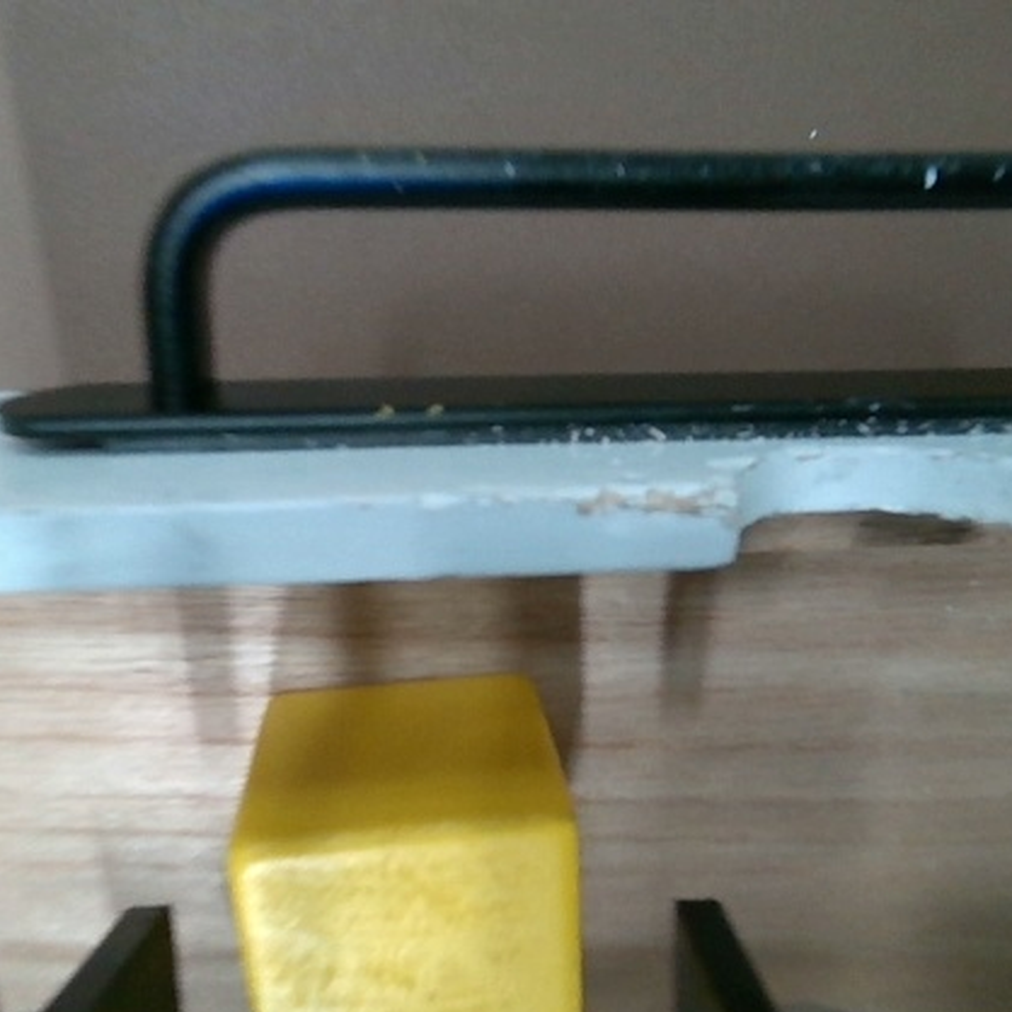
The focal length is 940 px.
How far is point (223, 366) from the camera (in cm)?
26.3
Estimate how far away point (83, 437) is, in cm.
11.0
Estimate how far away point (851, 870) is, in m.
0.216
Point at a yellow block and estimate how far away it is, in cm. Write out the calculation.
Position in the image: (403, 858)
Opposite edges: (236, 905), (576, 872)
Size in the image = √((576 - 236)² + (905 - 872)²) = 342 px
Actual size ≈ 5.0 cm
Distance = focal length · actual size / size in the image = 940 · 5.0 / 342 = 13.7 cm
